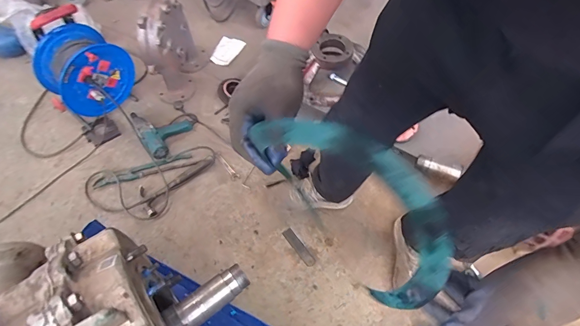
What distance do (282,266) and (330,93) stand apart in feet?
2.265

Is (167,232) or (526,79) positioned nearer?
(526,79)

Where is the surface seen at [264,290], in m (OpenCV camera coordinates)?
(-0.083, 0.412, 1.099)

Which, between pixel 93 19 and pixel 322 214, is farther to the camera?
pixel 93 19

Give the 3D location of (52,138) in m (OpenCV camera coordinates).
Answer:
(-0.987, -0.101, 1.405)

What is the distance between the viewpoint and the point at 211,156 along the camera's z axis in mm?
1335

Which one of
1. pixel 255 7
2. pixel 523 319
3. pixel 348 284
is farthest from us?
pixel 255 7

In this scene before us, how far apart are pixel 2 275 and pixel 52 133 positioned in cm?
95.4

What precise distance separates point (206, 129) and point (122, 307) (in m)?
0.991

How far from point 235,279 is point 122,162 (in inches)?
35.42

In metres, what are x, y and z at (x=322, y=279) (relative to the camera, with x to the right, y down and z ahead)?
(0.104, 0.380, 1.116)

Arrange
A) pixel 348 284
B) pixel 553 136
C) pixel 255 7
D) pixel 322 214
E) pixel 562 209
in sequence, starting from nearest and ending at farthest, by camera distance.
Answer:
pixel 553 136
pixel 562 209
pixel 348 284
pixel 322 214
pixel 255 7

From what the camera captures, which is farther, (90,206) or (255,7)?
(255,7)

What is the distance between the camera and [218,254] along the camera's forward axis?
3.886ft

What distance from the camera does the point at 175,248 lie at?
117.4cm

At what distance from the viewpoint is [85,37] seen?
4.216 feet

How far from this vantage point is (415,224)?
104.4 cm

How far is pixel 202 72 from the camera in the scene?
5.180 ft

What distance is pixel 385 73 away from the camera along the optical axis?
64.5cm

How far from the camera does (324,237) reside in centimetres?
119.5

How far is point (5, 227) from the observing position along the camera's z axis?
119.6 cm

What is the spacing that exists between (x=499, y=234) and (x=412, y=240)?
0.420 meters

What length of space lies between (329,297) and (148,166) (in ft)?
2.721
